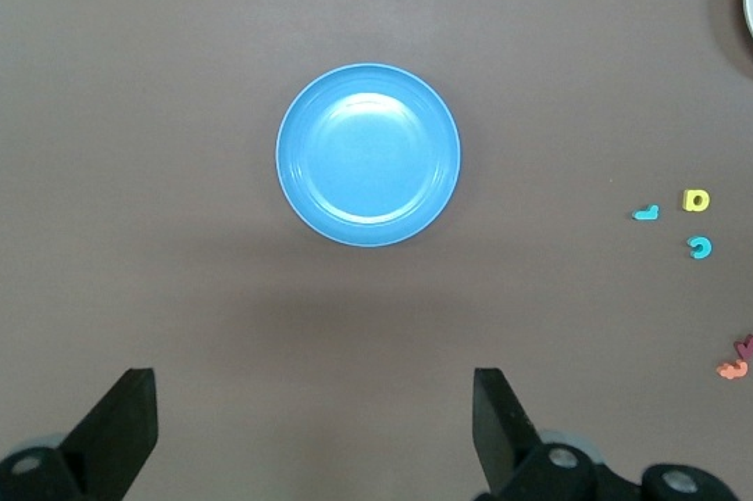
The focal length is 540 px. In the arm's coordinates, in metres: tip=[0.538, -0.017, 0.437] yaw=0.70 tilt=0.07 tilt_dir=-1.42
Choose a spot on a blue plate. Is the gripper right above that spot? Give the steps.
Blue plate: pixel (368, 142)
Where the gripper would land: (354, 175)
Gap right in the image ≈ 0.016 m
Gap up in the image ≈ 0.036 m
Image right, in the arm's axes = (cos(yaw), sin(yaw)) = (cos(0.70), sin(0.70)) = (0.765, 0.644)
Image up, in the arm's axes = (-sin(yaw), cos(yaw)) = (-0.644, 0.765)
Move = gap right * image right + gap up * image up = 0.016 * (0.765, 0.644) + 0.036 * (-0.644, 0.765) = (-0.011, 0.038) m
Target = tip + move = (0.538, -0.017) + (-0.011, 0.038) = (0.527, 0.021) m
Distance to move = sqrt((-0.011)^2 + 0.038^2) = 0.040 m
Lined up (within 0.02 m)? 0.040 >= 0.02, so no
